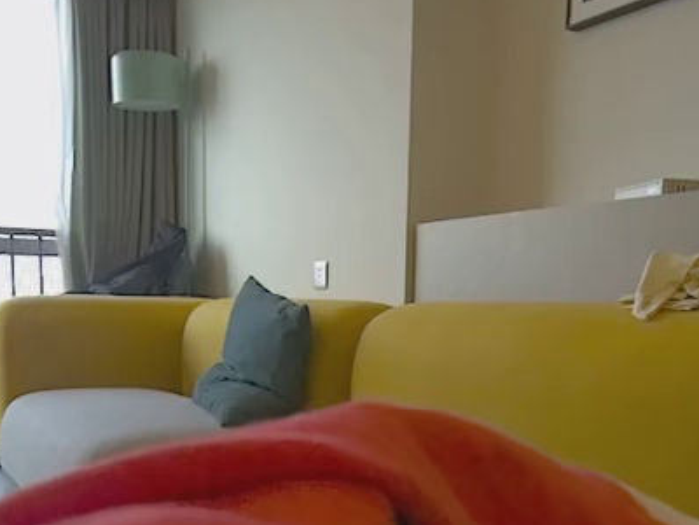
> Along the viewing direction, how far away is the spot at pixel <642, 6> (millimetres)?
Approximately 1993 mm.
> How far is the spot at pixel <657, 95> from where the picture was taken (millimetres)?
Approximately 1943 mm.
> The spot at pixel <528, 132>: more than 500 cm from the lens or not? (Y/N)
N.
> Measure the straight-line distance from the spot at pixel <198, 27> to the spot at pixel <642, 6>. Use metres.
Approximately 2.042 m.
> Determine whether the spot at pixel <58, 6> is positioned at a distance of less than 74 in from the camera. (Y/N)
N.
